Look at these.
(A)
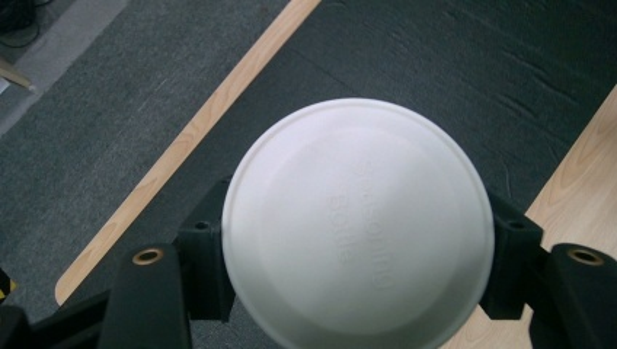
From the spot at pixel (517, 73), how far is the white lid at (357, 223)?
around 563 millimetres
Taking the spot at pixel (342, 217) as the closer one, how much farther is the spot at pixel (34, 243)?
around 1091 millimetres
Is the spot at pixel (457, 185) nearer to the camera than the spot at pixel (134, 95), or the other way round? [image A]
the spot at pixel (457, 185)
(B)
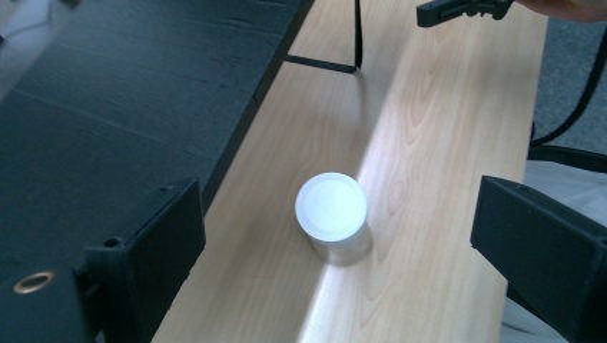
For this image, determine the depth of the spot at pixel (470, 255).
around 397 millimetres
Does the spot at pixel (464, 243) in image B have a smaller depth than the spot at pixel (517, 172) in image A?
yes
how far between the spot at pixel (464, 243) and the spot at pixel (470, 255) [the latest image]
around 15 millimetres
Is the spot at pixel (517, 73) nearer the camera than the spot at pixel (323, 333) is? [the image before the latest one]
no
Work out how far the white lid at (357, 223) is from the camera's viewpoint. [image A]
around 74 millimetres
